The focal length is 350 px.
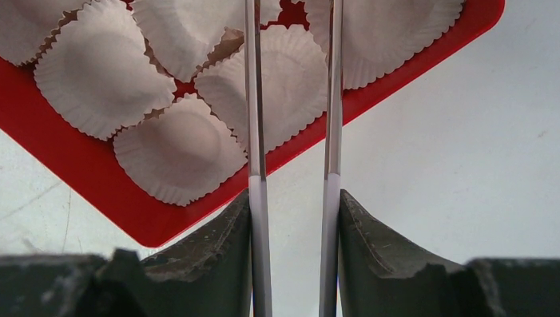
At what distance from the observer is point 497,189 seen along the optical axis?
0.266 metres

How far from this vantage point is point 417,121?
0.802 feet

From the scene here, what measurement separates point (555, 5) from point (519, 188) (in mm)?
136

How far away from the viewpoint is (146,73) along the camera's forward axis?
22.3cm

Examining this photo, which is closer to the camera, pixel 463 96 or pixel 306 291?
pixel 463 96

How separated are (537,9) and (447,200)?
147 millimetres

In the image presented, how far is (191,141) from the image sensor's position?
25.2 centimetres

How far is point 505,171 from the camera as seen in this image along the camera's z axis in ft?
0.847

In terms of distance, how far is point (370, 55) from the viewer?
21.1 cm

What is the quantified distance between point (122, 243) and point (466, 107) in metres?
0.304

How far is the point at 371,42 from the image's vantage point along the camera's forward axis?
0.694 ft

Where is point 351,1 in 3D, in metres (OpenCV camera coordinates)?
(0.042, -0.093, 0.200)

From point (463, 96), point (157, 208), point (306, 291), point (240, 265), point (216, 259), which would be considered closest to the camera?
point (216, 259)

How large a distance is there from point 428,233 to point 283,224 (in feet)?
0.410

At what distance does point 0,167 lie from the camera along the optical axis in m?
0.282

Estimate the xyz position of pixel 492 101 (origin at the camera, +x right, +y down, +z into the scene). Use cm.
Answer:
(15.0, -4.0, 23.4)

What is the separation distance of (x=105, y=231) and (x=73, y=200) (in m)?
0.038

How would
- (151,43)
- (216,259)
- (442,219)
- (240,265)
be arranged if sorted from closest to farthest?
(216,259) → (240,265) → (151,43) → (442,219)

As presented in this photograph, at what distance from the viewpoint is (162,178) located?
266 millimetres

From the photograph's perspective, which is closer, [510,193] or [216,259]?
[216,259]

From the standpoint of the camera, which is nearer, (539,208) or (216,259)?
(216,259)

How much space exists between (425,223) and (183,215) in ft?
0.641

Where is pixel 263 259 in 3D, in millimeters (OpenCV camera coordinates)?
(-6, 35, 121)
